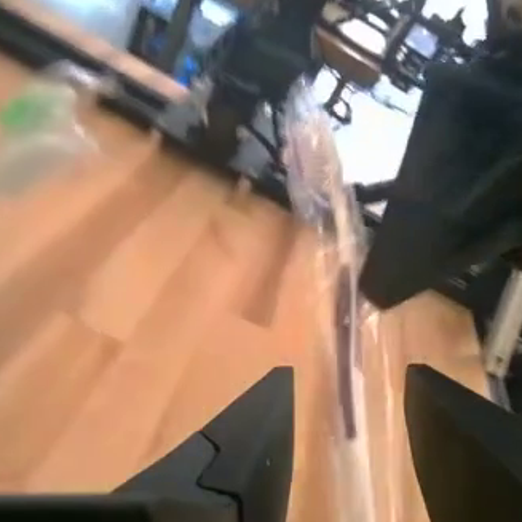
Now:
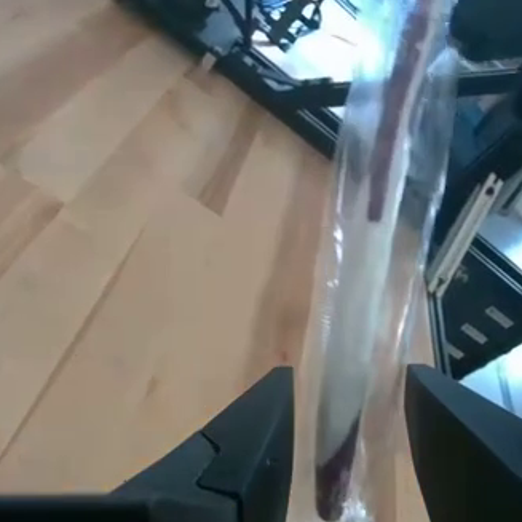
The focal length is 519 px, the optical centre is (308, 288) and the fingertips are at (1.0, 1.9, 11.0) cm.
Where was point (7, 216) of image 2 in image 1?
[75, 362]
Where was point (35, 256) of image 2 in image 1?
[100, 395]
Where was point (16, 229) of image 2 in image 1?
[85, 372]
